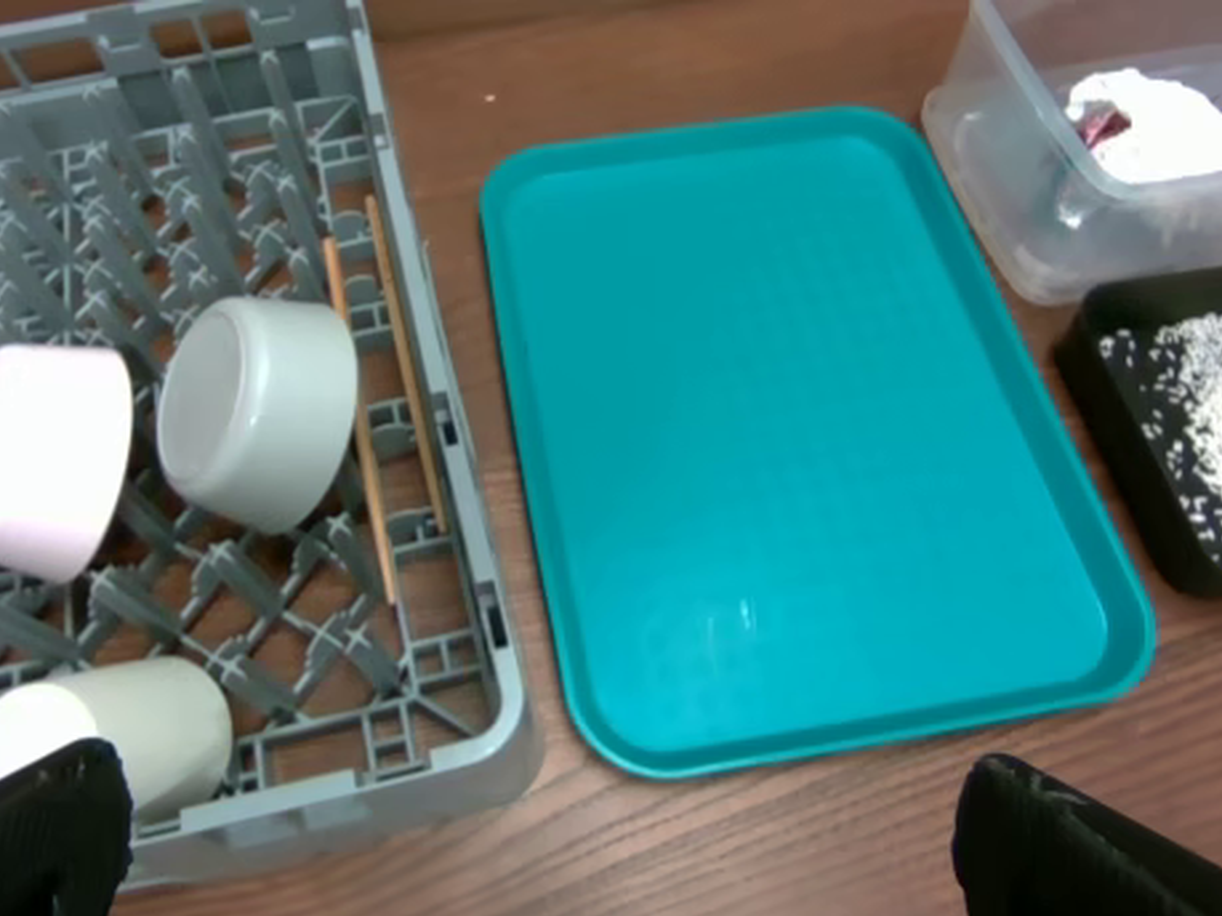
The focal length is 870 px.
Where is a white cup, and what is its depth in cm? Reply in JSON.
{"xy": [262, 376], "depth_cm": 38.0}
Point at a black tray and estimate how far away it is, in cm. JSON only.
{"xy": [1138, 304], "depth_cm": 51.1}
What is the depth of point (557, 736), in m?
0.430
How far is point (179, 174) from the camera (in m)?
0.579
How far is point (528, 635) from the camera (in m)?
0.453
